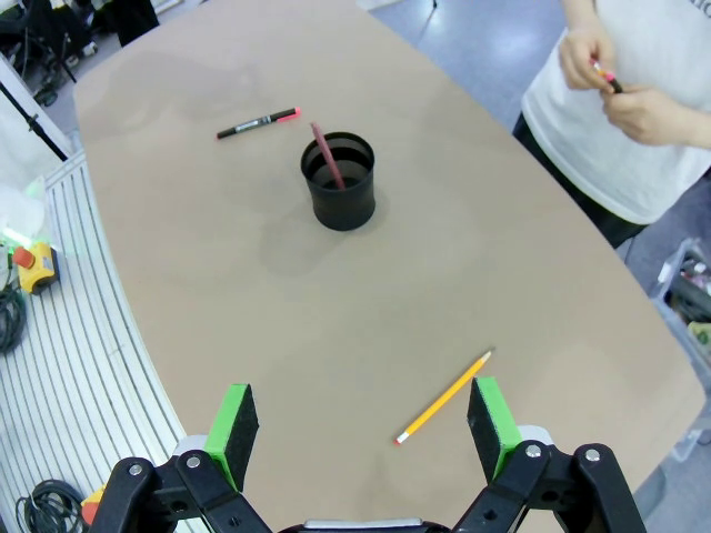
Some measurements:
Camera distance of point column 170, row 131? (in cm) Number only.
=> 59.7
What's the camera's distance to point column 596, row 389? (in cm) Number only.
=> 42.7
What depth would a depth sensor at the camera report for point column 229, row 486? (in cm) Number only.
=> 8.8
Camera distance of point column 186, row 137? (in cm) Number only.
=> 59.0
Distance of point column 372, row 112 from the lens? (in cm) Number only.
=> 58.3
